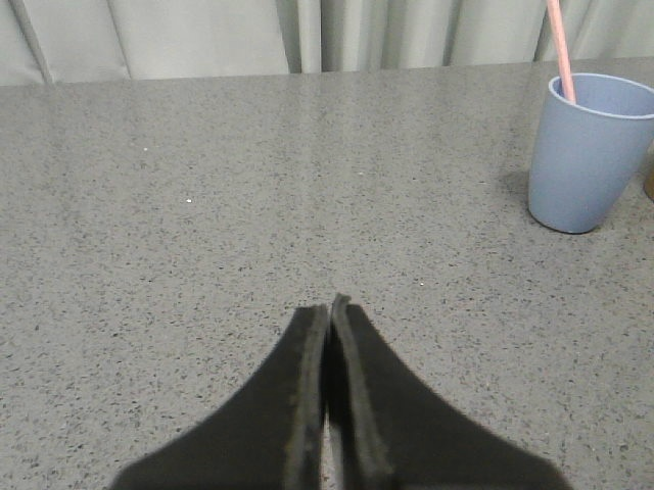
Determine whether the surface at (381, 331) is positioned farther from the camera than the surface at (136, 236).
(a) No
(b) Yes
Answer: a
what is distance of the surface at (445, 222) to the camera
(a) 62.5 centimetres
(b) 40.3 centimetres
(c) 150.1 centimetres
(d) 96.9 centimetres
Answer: b
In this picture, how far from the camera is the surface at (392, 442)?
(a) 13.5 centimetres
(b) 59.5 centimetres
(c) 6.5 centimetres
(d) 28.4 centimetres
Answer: c
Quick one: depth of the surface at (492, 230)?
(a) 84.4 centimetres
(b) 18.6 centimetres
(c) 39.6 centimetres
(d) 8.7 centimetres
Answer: c
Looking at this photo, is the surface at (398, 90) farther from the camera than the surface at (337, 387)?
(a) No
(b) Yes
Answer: b
